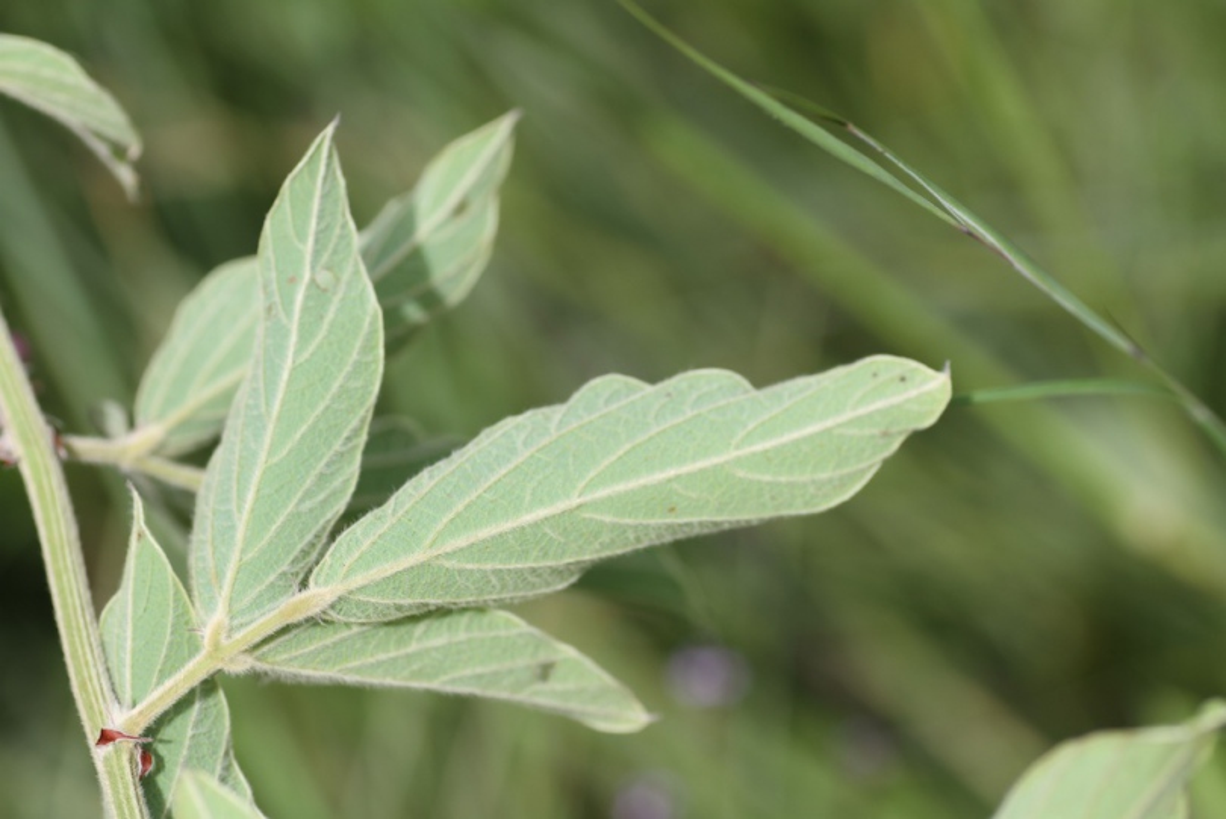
Length of the large green leaflet at (624,483)? A rough figure will do. Reply in plain English.
=> Best guess, 55 mm.
Which is closer to the camera if you compare the large green leaflet at (624,483) and the plant stem at (135,457)? Reply in plain English.
=> Going with the large green leaflet.
Length of the hairy stem at (221,656)? A rough figure will do. Reply in plain English.
=> Best guess, 21 mm.
How much is the distance from the hairy stem at (221,656) to the plant stem at (135,457)? A rough figure will do. Reply in plain English.
=> That's roughly 47 mm.
